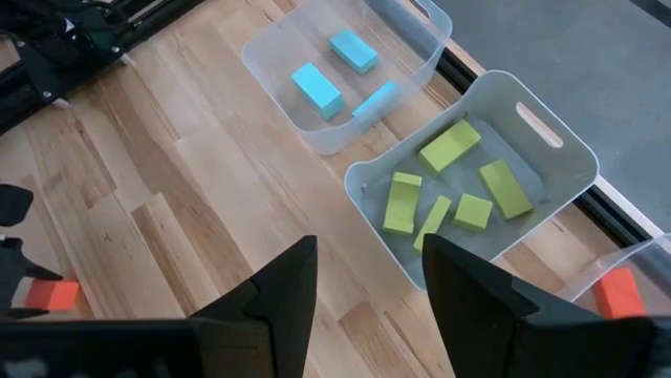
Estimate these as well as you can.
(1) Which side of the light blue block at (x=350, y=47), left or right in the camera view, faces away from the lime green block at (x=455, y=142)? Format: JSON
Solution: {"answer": "left"}
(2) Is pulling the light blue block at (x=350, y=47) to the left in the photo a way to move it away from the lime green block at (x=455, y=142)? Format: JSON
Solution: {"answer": "yes"}
